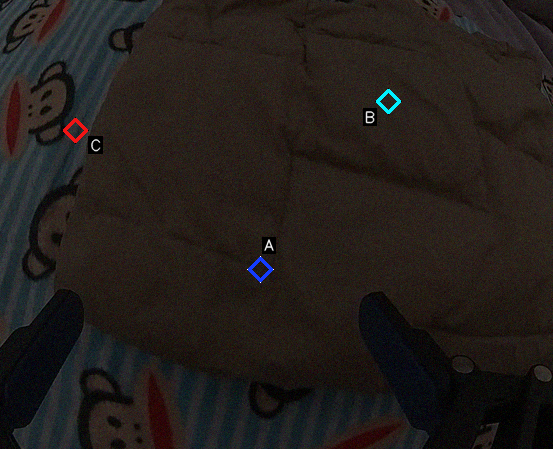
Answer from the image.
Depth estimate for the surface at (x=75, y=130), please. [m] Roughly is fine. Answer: 0.19
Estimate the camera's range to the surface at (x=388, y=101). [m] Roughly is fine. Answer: 0.16
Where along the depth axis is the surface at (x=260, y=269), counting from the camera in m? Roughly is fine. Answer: 0.15
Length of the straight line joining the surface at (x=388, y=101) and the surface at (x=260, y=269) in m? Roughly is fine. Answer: 0.11
